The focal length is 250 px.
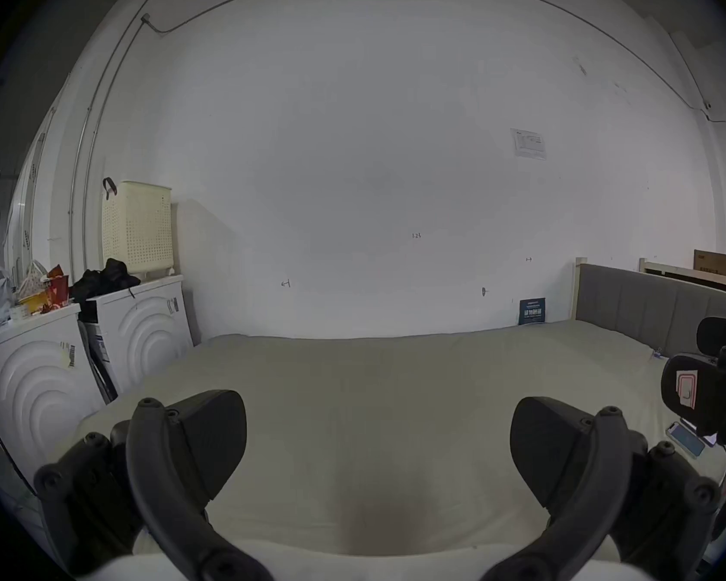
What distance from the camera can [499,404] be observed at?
540 mm

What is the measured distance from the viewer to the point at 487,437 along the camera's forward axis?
43.7 cm

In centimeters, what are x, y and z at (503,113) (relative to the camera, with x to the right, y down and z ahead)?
(73.6, -95.4, 93.7)

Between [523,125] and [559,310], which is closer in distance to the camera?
[523,125]

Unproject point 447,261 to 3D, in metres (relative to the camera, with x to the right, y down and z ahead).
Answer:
(0.398, -0.135, 1.108)

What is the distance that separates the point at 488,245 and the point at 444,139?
0.572 metres

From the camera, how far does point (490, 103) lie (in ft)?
3.061

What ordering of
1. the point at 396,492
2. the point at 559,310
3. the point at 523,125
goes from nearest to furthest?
the point at 396,492 < the point at 523,125 < the point at 559,310

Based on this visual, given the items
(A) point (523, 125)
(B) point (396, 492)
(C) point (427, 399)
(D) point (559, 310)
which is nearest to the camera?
(B) point (396, 492)

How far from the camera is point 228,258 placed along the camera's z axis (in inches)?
46.43

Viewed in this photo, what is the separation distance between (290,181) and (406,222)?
0.599 metres

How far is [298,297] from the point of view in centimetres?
118.5

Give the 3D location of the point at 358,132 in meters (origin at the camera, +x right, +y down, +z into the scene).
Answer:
(-0.033, -0.763, 1.025)

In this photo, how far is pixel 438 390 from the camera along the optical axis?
65.8cm

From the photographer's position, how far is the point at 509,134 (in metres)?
0.960

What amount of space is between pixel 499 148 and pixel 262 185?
48.12 inches

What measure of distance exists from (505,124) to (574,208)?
62.4cm

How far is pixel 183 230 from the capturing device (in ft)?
3.839

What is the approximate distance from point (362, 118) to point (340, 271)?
76.9 centimetres

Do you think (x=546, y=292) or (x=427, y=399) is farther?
(x=546, y=292)

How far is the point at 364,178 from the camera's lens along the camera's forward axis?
1066 mm

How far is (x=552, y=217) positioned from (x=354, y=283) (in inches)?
44.40
